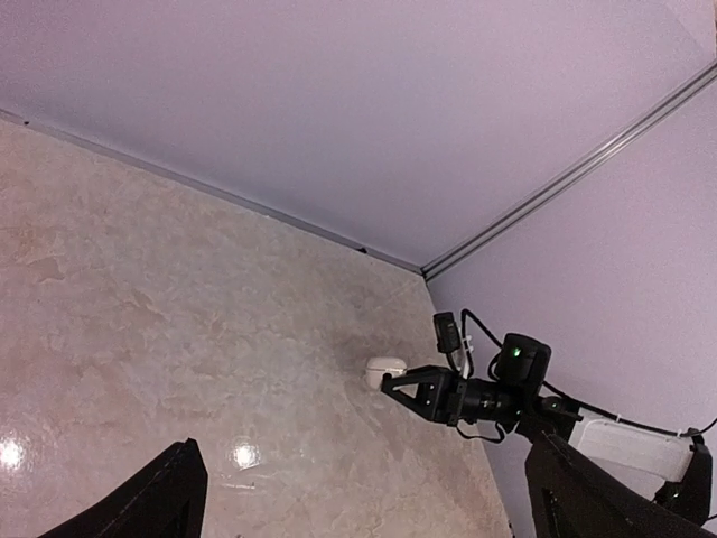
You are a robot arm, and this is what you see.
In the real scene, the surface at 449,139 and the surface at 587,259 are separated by 41 cm, point to point.
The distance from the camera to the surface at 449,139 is 65 cm.
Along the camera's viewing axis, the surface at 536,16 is 46 cm out.
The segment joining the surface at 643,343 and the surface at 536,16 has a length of 63 cm.
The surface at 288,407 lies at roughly 46 cm from the camera.
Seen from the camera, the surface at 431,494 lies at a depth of 55 cm.
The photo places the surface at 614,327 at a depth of 69 cm.
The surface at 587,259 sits 76 cm from the camera.
